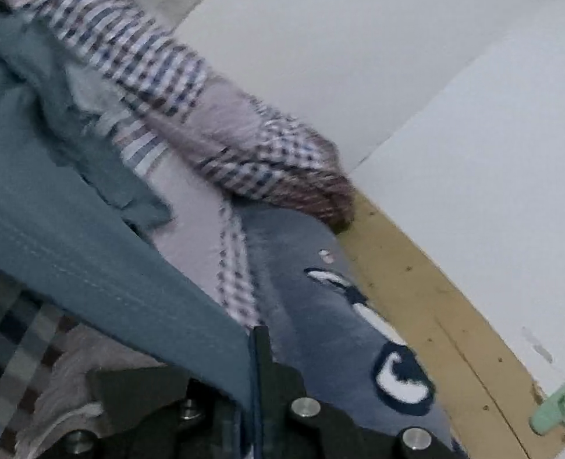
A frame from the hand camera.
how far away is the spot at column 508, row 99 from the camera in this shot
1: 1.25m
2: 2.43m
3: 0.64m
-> 1
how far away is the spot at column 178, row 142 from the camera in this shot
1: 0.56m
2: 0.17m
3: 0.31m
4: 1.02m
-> 4
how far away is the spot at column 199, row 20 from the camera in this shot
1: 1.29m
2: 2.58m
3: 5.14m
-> 1
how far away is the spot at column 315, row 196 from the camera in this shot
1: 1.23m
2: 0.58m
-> 1
